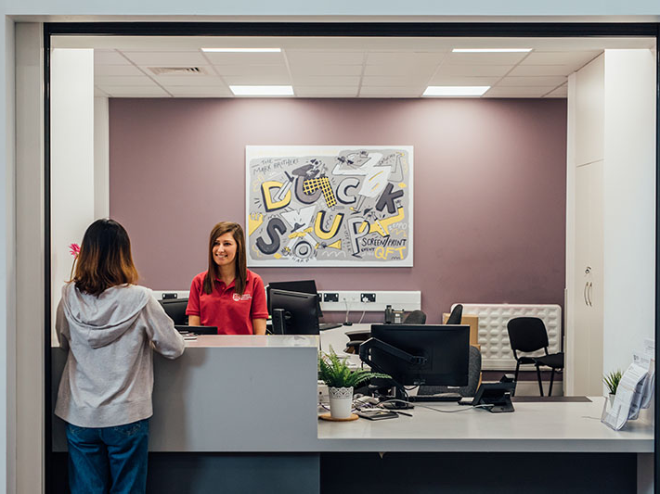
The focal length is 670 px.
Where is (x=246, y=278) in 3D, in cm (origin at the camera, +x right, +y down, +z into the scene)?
(-49, 19, 394)

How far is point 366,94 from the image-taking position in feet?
21.6

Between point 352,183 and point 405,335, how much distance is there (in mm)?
3558

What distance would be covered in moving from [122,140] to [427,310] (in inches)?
138

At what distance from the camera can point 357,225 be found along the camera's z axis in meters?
6.63

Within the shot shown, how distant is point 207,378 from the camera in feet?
8.86

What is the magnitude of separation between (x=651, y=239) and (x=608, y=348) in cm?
87

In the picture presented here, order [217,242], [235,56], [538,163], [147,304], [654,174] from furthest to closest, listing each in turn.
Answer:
[538,163] → [235,56] → [217,242] → [654,174] → [147,304]

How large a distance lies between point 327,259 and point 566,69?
2.81m

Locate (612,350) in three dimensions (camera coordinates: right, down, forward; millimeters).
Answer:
(1546, 569, 3646)

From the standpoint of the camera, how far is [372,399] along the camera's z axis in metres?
3.28

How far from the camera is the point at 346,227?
21.8 feet

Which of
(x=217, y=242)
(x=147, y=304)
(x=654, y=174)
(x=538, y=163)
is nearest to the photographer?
(x=147, y=304)

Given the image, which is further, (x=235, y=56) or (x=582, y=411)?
(x=235, y=56)

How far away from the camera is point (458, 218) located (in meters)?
6.74

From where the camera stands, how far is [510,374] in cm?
675

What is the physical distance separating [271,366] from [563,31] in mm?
1783

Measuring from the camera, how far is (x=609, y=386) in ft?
10.8

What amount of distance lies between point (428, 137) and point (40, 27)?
15.1 ft

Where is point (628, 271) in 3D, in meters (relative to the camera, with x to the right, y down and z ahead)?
(1.52, 0.12, 3.39)

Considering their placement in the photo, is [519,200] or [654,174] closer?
[654,174]

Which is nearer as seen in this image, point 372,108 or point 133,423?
point 133,423

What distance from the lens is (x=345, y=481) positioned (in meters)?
3.01
